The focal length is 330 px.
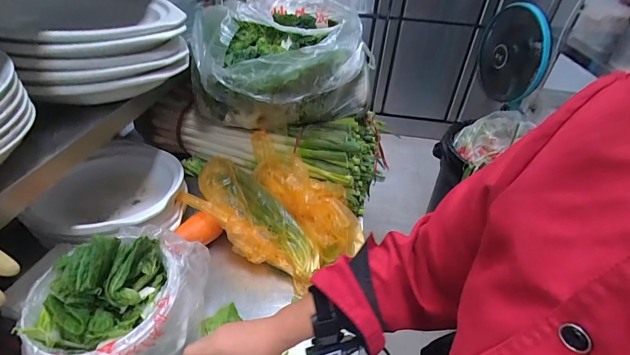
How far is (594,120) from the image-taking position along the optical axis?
0.195 metres

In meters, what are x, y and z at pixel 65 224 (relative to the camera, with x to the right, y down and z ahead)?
(-0.474, 0.089, 0.623)

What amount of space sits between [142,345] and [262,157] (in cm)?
47.8

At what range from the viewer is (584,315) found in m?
0.161

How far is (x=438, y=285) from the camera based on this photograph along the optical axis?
1.161ft

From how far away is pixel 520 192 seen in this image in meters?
0.205

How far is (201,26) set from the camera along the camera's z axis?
2.774ft

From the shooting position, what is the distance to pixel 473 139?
1401mm

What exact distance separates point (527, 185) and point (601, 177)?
0.035 meters

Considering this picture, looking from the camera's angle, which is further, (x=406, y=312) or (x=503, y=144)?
(x=503, y=144)

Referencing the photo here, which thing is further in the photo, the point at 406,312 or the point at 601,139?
the point at 406,312

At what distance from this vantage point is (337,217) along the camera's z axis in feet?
2.321

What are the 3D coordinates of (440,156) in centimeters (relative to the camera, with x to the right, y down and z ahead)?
(56.7, -9.5, 148.1)

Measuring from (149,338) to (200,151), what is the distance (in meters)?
0.594

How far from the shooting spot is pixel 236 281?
2.261ft

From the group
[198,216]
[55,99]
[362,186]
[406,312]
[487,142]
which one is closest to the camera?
[406,312]

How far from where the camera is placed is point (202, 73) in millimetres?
752

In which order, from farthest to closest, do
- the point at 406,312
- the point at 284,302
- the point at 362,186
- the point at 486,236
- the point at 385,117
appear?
the point at 385,117 → the point at 362,186 → the point at 284,302 → the point at 406,312 → the point at 486,236

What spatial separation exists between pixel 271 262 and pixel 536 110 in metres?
1.812

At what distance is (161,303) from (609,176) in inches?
20.27

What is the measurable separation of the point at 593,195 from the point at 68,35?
63.8 centimetres

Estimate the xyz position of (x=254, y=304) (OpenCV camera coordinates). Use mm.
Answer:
(-122, 254, 656)

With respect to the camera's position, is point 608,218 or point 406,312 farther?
point 406,312
